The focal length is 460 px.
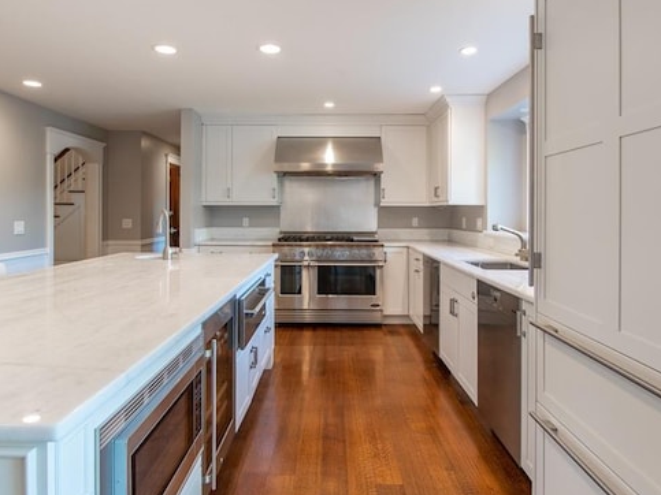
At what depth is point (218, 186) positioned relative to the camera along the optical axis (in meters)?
5.20

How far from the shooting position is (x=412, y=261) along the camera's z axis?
482 cm

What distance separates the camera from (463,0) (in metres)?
2.45

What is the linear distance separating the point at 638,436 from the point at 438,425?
1.57m

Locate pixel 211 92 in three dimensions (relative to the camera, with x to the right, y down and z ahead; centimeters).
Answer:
(-110, -143, 423)

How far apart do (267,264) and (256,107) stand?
2455mm

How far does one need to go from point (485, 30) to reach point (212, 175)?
3327 millimetres

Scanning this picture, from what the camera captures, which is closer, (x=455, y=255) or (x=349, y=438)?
(x=349, y=438)

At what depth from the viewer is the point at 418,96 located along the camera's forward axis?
439 centimetres

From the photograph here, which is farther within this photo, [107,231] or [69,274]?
[107,231]

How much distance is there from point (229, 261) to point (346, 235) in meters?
2.69

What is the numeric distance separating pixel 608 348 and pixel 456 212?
4.14m

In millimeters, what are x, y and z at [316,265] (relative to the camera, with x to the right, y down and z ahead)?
(-149, 199, 4875)

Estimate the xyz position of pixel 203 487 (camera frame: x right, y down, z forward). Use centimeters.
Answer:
(-44, 83, 156)

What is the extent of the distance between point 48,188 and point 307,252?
9.53 ft

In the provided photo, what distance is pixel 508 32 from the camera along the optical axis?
2.87 meters

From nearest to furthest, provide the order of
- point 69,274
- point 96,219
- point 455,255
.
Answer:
point 69,274 < point 455,255 < point 96,219

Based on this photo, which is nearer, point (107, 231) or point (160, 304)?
point (160, 304)

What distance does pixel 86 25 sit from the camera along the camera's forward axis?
9.06 ft

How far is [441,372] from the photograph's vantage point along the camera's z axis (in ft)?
11.6

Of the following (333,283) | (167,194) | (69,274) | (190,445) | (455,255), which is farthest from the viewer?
(167,194)

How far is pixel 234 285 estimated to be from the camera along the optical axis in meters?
1.99

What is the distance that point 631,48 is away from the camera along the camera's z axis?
1132mm
